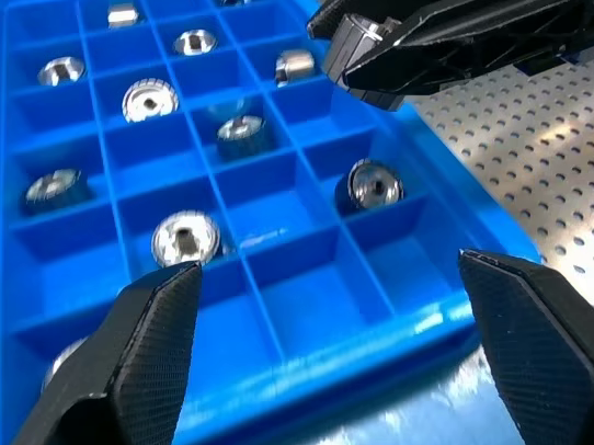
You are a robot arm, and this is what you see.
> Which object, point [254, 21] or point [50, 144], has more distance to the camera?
point [254, 21]
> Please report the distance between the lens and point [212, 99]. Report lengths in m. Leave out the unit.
0.326
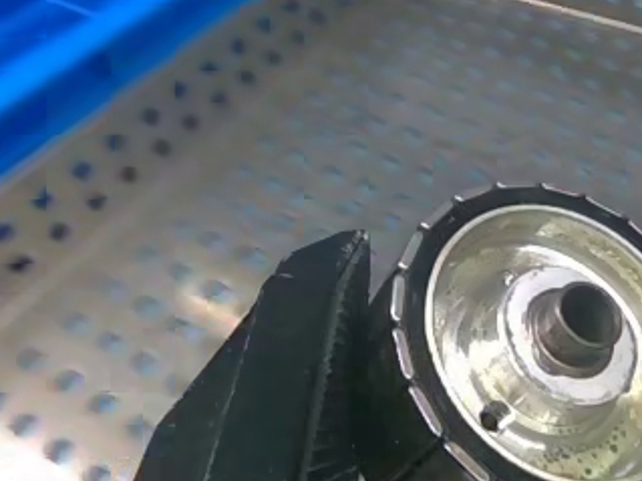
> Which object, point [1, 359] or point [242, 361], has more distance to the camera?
point [1, 359]
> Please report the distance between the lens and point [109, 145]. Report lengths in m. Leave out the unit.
0.295
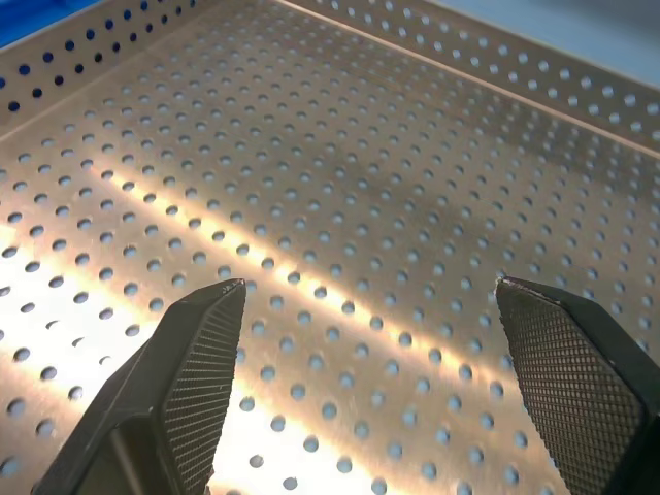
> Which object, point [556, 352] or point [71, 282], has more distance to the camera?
point [71, 282]
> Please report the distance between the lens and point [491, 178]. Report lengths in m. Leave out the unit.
0.278
